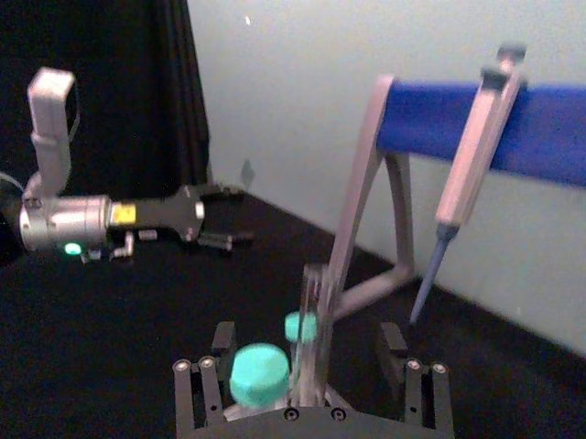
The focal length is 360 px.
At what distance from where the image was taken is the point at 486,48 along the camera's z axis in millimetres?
385

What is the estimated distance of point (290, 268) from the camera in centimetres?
54.9

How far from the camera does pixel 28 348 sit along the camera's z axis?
39.2cm

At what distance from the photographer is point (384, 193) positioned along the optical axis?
1.816 ft

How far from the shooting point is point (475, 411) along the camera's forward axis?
31.6cm

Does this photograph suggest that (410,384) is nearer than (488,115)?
Yes

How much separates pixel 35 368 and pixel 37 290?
0.17 m

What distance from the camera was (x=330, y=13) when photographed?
54.3cm

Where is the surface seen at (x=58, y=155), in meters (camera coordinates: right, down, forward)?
(-0.198, -0.055, 0.305)

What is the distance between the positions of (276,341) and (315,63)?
0.45 meters

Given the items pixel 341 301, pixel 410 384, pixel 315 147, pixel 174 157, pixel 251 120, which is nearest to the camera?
pixel 410 384

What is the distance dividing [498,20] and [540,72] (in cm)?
7.1

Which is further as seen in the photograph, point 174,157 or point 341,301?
point 174,157

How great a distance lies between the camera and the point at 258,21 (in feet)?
2.25

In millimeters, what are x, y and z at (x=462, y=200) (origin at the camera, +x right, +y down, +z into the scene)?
(134, -15, 280)

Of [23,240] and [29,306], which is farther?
[29,306]

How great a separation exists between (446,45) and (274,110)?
373 mm

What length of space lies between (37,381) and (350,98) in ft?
1.74

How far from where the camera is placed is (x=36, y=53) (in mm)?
757

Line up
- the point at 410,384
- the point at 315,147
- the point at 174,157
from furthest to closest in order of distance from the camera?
the point at 174,157 → the point at 315,147 → the point at 410,384

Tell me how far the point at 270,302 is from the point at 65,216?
0.25 meters

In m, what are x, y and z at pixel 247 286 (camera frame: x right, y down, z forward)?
(-0.060, 0.093, 0.502)

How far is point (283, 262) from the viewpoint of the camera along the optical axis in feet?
1.86
